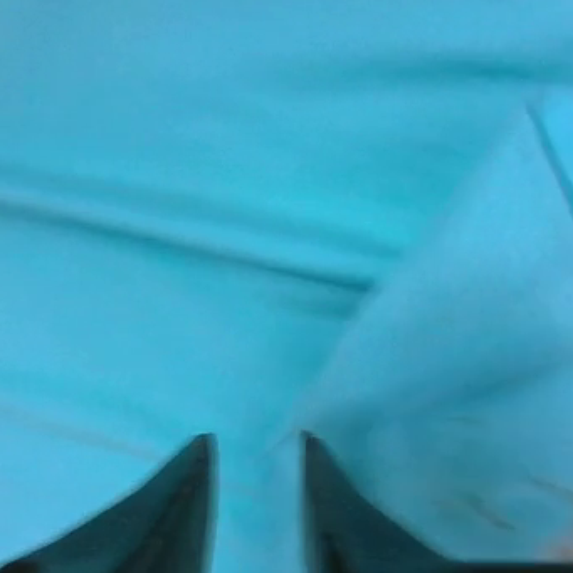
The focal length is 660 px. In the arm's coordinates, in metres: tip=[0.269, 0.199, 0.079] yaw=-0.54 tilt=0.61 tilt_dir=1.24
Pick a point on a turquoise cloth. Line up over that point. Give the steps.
Turquoise cloth: at (61, 224)
Spot straight below the gripper: (295, 368)
Error right in the image ~ -0.076 m
Error up in the image ~ 0.045 m
Image right, in the arm's axes = (cos(yaw), sin(yaw)) = (cos(-0.54), sin(-0.54)) = (0.858, -0.514)
Image up, in the arm's axes = (-sin(yaw), cos(yaw)) = (0.514, 0.858)
Move = error right * image right + error up * image up = -0.076 * (0.858, -0.514) + 0.045 * (0.514, 0.858) = (-0.042, 0.078) m
Goal = tip + move = (0.269, 0.199) + (-0.042, 0.078) = (0.227, 0.277) m
Distance to move = sqrt((-0.042)**2 + 0.078**2) = 0.089 m
Already lined up (within 0.02 m)? 0.089 >= 0.02, so no
